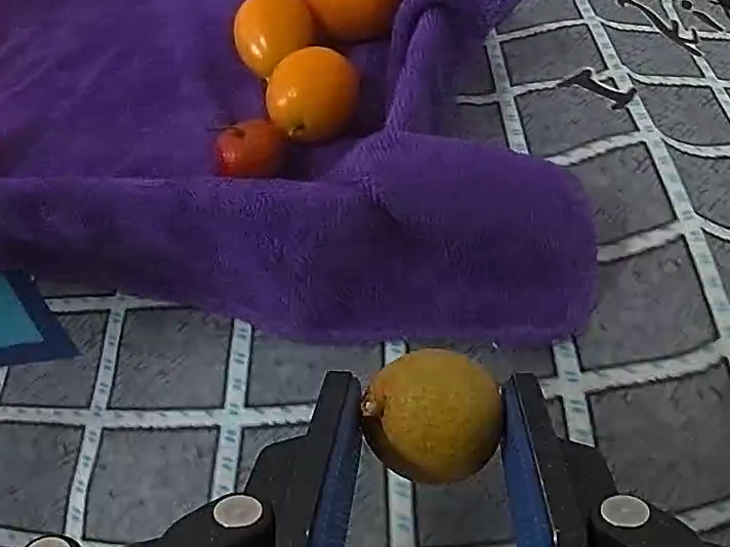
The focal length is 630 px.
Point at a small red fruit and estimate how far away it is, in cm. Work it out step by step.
Location: (250, 146)
Edge pixels: (215, 148), (285, 148)
Span in the image = 285 - 215 = 70 px
True span: about 2.2 cm
Depth = focal length * true span / span in the image = 630 * 2.2 / 70 = 19.8 cm
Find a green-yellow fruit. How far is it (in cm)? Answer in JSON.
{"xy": [432, 414], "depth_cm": 10.3}
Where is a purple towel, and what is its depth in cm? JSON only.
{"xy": [108, 77], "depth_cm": 25.0}
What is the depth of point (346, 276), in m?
0.155
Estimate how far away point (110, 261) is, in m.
0.170
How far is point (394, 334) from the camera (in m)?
0.161
